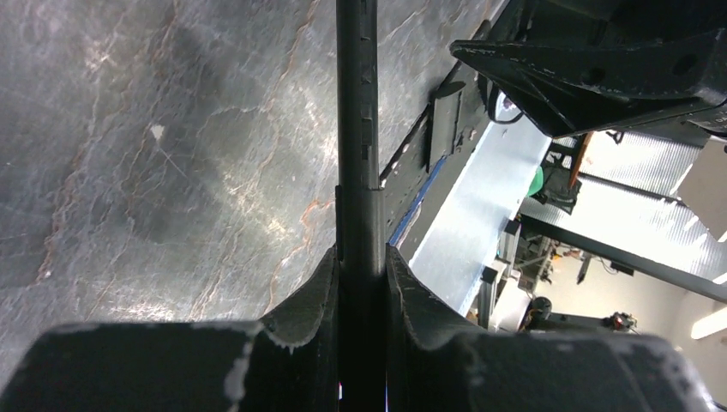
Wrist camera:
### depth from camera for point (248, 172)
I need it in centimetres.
It's about 14.5cm away.

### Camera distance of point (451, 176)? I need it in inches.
Close to 13.5in.

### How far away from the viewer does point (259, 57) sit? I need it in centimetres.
I'd estimate 13.0cm.

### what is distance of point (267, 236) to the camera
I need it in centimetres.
16.8cm, roughly.

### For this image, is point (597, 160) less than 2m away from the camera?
no

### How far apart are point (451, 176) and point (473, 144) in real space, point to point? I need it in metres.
It comes to 0.049m.

